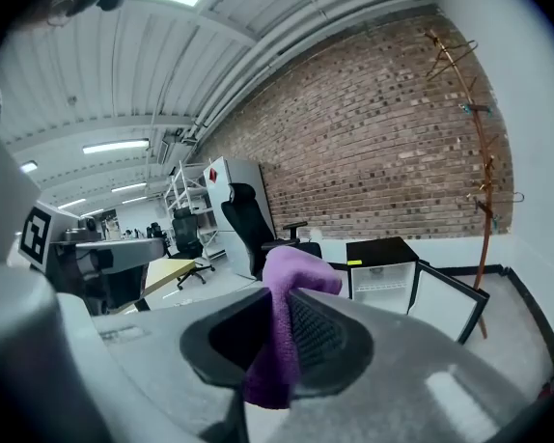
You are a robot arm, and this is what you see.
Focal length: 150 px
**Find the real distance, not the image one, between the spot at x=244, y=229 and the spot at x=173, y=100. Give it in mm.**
around 2487 millimeters

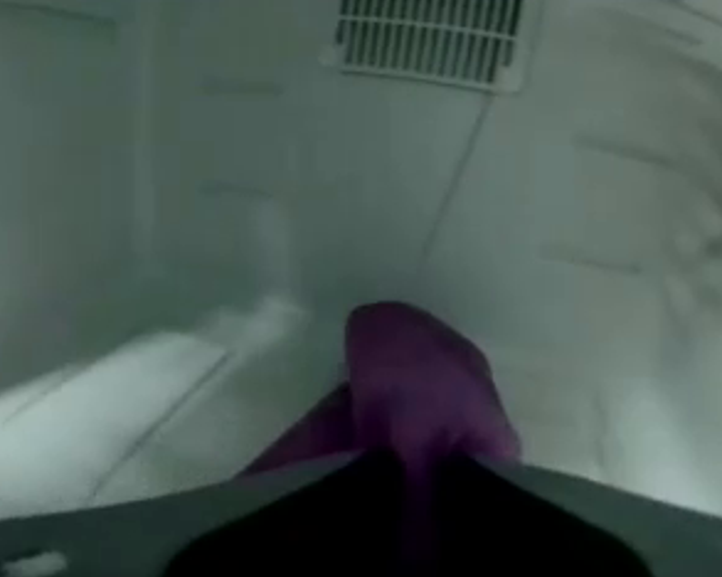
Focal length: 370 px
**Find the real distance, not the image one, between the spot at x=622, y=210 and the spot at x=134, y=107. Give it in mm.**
around 290 millimeters

